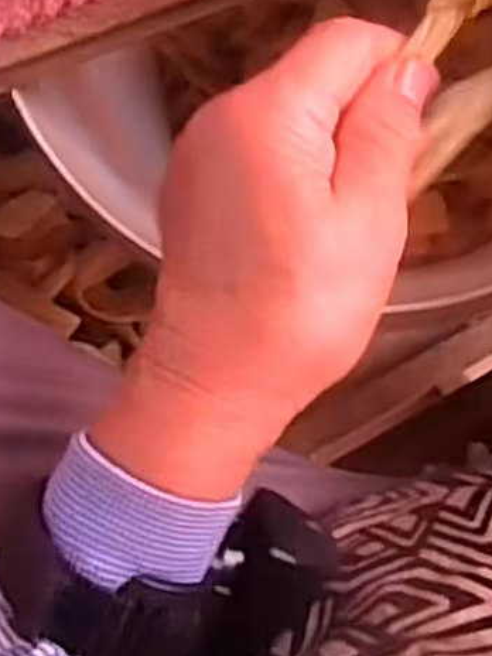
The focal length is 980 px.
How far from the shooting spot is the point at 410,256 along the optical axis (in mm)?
537

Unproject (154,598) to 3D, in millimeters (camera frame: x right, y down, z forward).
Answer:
(-25, 72, 275)

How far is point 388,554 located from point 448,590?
0.117ft

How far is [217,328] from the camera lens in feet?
0.856

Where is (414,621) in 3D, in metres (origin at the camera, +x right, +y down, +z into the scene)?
(0.051, 0.088, 0.308)

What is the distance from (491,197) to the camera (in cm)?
51.4

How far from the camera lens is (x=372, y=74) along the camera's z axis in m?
0.277

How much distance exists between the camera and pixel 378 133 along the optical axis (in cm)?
27.0

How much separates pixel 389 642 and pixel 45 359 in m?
0.158

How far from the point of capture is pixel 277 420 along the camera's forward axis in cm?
26.6

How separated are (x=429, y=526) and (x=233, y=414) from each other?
0.118 metres

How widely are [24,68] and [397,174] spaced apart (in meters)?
0.176

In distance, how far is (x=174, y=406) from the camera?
264 mm

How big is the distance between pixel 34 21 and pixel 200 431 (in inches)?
7.25

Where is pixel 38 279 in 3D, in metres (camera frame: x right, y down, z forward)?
(-0.125, -0.031, 0.598)

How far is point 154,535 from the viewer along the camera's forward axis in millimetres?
269

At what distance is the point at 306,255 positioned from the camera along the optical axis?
252mm
